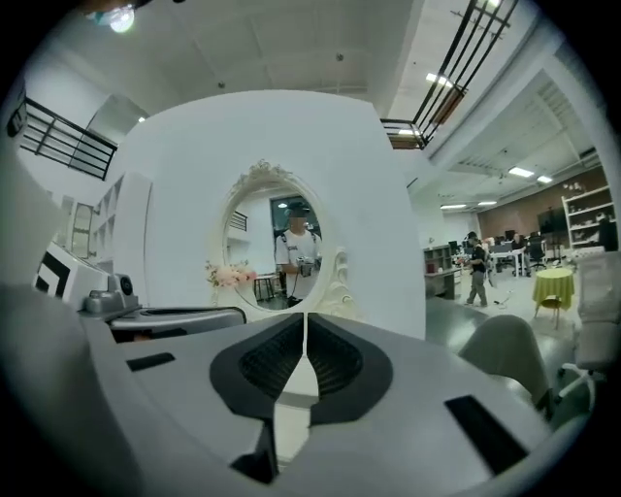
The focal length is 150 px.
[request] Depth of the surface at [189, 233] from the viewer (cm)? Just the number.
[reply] 60.0
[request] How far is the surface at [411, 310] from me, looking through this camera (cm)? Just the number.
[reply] 51.0
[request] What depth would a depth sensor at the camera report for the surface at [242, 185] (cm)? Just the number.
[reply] 59.6
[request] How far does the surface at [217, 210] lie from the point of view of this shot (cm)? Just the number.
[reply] 60.2
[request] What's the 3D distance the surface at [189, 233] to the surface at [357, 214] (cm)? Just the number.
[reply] 78.1
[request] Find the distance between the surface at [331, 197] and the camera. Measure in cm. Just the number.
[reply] 57.3
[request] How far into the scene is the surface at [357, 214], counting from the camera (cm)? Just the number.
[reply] 56.3
